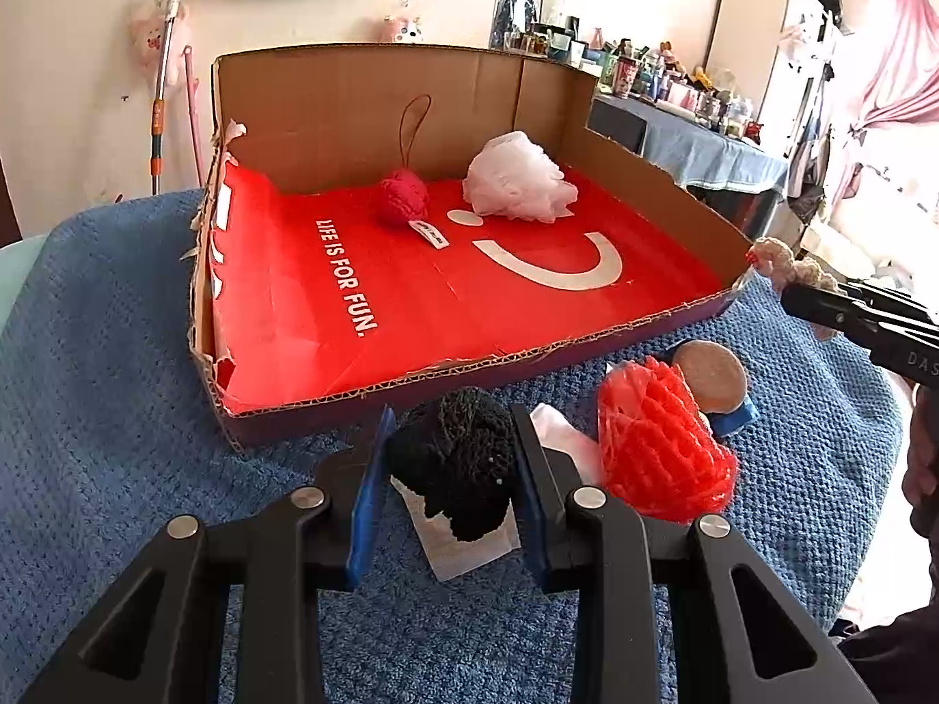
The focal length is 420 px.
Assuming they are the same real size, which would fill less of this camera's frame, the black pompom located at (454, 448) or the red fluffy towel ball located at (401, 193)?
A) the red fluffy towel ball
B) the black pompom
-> A
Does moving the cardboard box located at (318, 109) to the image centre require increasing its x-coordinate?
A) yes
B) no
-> A
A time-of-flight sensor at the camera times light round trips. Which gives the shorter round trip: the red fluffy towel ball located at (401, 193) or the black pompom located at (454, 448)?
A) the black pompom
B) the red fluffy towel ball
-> A
